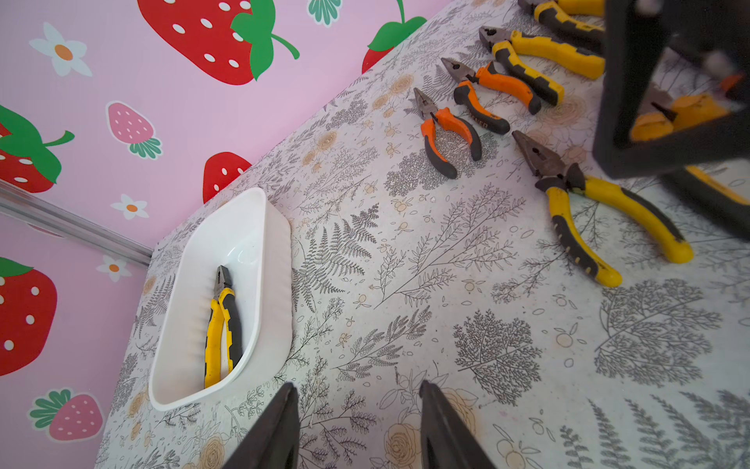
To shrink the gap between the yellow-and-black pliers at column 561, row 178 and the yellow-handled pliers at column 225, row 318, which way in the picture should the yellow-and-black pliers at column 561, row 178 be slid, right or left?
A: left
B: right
A
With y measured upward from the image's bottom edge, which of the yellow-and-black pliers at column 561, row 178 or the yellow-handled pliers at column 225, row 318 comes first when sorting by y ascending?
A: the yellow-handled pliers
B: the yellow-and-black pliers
A
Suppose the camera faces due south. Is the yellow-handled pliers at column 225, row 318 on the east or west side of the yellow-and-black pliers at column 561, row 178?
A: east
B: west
A
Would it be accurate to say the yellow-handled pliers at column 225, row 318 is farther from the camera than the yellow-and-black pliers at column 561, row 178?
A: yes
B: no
A
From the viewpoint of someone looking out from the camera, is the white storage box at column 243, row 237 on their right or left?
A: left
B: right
A
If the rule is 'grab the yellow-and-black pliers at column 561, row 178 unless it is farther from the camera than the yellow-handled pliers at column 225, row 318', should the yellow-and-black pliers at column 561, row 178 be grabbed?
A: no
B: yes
B
